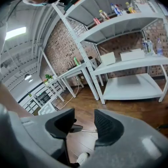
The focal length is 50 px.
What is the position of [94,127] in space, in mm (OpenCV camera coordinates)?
(142, 594, 546)

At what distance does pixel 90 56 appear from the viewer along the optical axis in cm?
101.8

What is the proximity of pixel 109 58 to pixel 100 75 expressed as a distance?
2.328 feet

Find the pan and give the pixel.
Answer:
[72, 128]

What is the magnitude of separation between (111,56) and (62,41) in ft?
5.019

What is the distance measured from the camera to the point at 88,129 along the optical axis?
54.3cm

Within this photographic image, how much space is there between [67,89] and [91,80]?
1.500 metres

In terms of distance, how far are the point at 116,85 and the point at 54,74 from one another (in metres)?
2.421

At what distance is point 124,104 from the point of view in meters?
0.601

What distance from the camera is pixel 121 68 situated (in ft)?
1.285

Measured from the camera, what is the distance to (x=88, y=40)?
0.537 meters

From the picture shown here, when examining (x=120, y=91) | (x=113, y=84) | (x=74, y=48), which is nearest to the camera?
(x=120, y=91)

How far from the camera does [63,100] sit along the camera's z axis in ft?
5.012

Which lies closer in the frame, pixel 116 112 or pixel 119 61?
pixel 119 61

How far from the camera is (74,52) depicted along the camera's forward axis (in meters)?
1.204

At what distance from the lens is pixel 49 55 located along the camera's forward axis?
71.34 inches

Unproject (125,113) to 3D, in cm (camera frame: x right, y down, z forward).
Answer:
(56.3, 39.4, 48.8)

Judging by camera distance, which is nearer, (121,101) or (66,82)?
(121,101)
